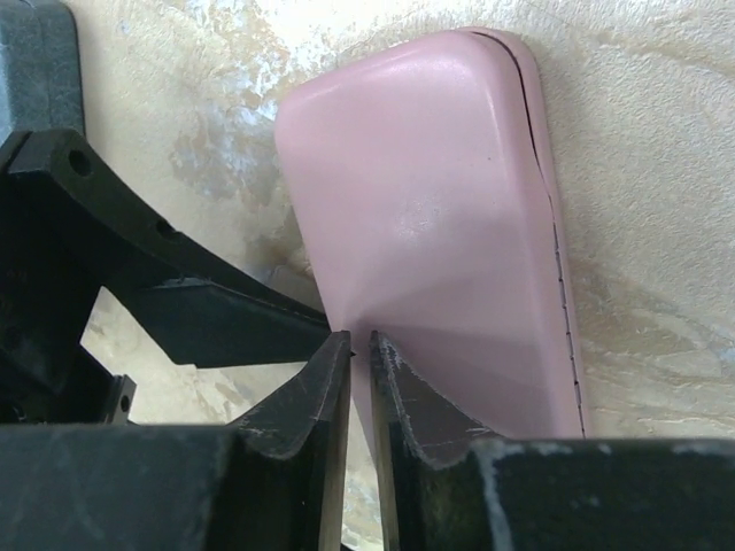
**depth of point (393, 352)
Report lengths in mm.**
approx. 123 mm

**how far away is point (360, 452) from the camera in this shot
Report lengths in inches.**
approx. 8.7 in

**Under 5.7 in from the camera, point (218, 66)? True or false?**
false

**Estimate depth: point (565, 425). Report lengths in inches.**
approx. 5.2 in

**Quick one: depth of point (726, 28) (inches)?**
approx. 4.3 in

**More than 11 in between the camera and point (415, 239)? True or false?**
false

